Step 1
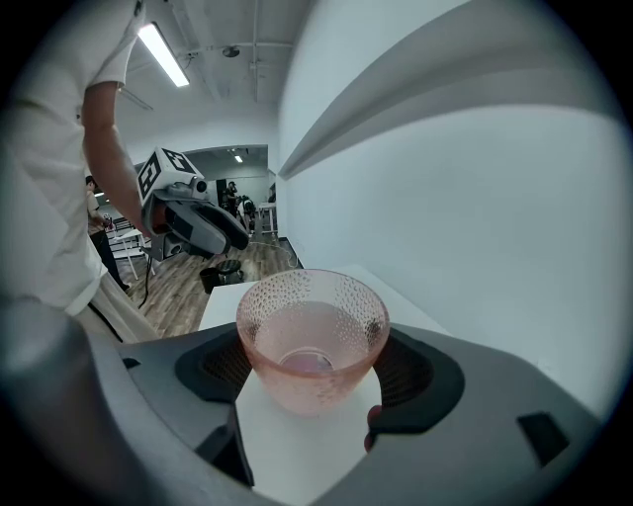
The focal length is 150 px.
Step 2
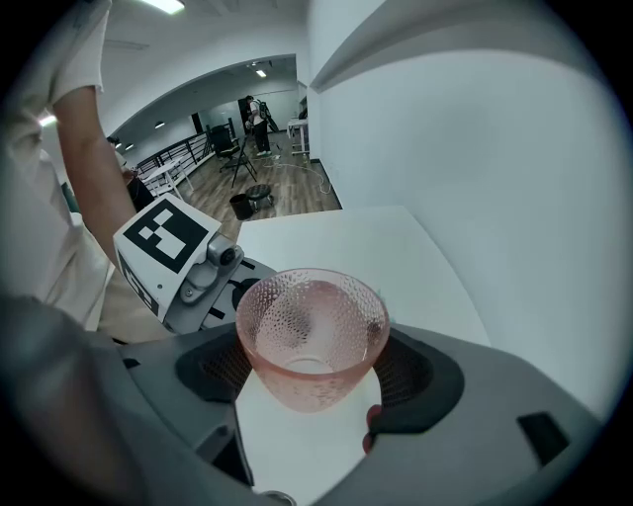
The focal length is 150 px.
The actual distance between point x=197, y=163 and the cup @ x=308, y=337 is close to 5403 millimetres.
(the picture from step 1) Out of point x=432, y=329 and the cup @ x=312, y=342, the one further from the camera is point x=432, y=329.
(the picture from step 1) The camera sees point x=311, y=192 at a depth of 1424 millimetres.
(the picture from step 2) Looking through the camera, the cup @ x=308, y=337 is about 104 millimetres away.
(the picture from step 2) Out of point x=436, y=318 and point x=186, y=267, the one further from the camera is point x=436, y=318.
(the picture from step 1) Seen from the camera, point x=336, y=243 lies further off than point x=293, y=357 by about 914 millimetres.
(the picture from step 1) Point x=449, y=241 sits 319 millimetres from the camera.
